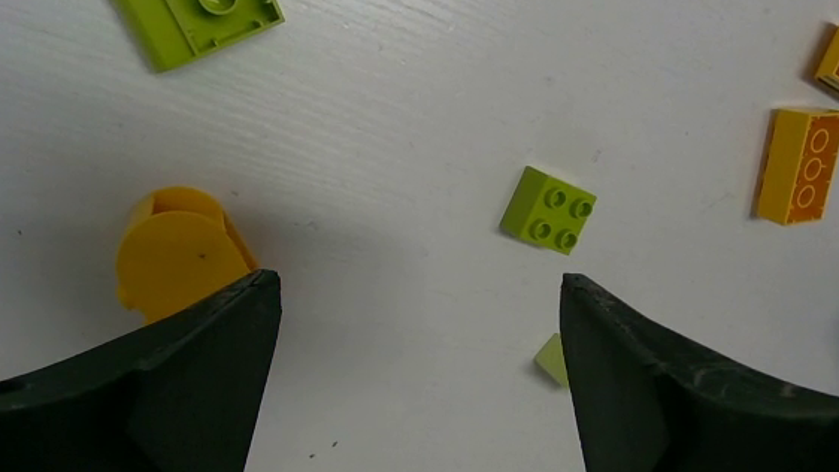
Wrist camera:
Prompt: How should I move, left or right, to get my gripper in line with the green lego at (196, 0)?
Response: left

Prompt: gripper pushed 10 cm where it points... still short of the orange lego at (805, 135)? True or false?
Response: true

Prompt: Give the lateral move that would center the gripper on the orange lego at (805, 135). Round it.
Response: 20 cm right

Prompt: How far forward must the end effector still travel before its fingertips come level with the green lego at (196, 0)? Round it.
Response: 9 cm

